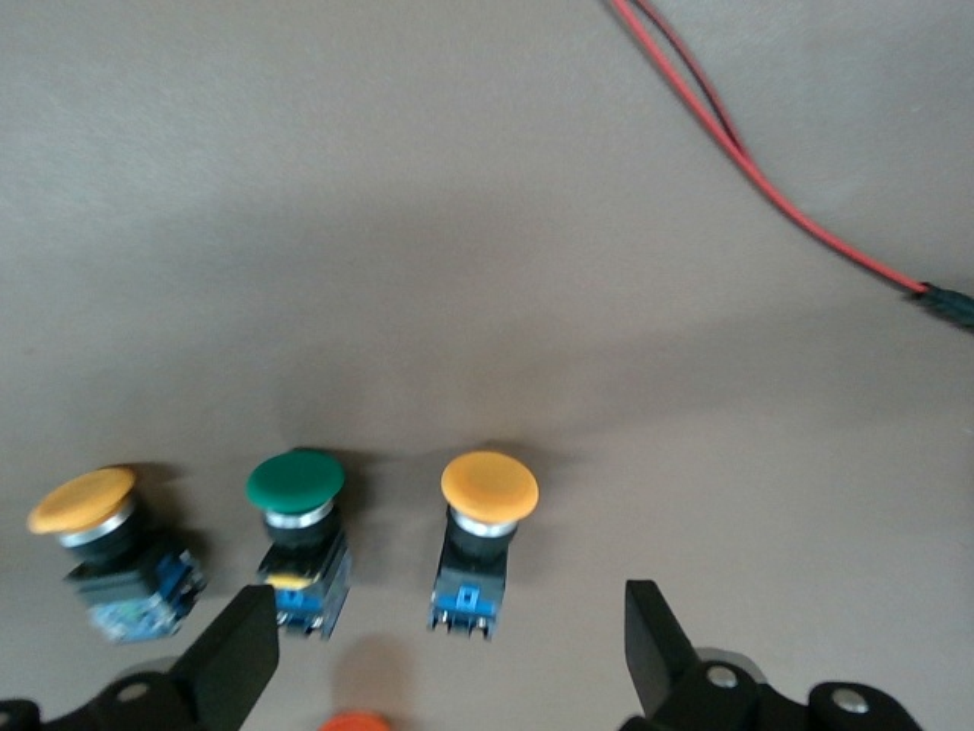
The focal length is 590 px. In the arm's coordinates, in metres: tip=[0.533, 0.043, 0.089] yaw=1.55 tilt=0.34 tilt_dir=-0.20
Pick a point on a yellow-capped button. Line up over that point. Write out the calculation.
Yellow-capped button: pixel (489, 486)
Going straight down, the gripper lands at: (480, 427)
Gap right in the image ≈ 0.005 m
Gap up in the image ≈ -0.012 m
Image right, in the arm's axes = (cos(yaw), sin(yaw)) = (cos(1.55), sin(1.55)) = (0.021, 1.000)
Image up, in the arm's axes = (-sin(yaw), cos(yaw)) = (-1.000, 0.021)
Move = gap right · image right + gap up · image up = 0.005 · (0.021, 1.000) + (-0.012) · (-1.000, 0.021) = (0.012, 0.005) m
Target = tip + move = (0.533, 0.043) + (0.012, 0.005) = (0.545, 0.048) m
Length of the move = √(0.012² + 0.005²) = 0.013 m
Lined up before the move (within 0.02 m)? 0.013 < 0.02, so yes
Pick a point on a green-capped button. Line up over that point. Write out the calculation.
Green-capped button: pixel (299, 480)
Going straight down, the gripper lands at: (480, 427)
Gap right in the image ≈ -0.074 m
Gap up in the image ≈ -0.015 m
Image right, in the arm's axes = (cos(yaw), sin(yaw)) = (cos(1.55), sin(1.55)) = (0.021, 1.000)
Image up, in the arm's axes = (-sin(yaw), cos(yaw)) = (-1.000, 0.021)
Move = gap right · image right + gap up · image up = -0.074 · (0.021, 1.000) + (-0.015) · (-1.000, 0.021) = (0.013, -0.074) m
Target = tip + move = (0.533, 0.043) + (0.013, -0.074) = (0.546, -0.031) m
Length of the move = √(0.013² + (-0.074)²) = 0.075 m
Lined up before the move (within 0.02 m)? 0.075 ≥ 0.02, so no
